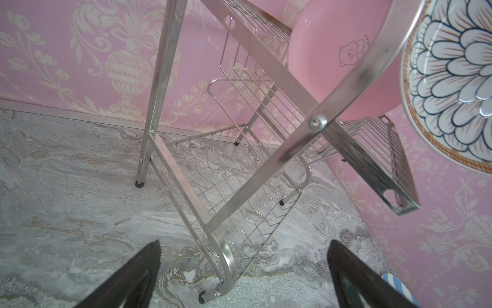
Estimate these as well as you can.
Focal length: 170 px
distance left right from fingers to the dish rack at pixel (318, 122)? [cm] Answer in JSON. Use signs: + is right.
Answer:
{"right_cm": 4.5}
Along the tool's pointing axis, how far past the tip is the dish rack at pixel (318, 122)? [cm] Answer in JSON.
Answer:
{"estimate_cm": 3.6}
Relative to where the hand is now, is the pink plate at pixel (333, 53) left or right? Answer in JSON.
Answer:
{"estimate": "right"}
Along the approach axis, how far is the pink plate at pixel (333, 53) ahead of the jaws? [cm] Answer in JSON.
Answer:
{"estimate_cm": 24.8}
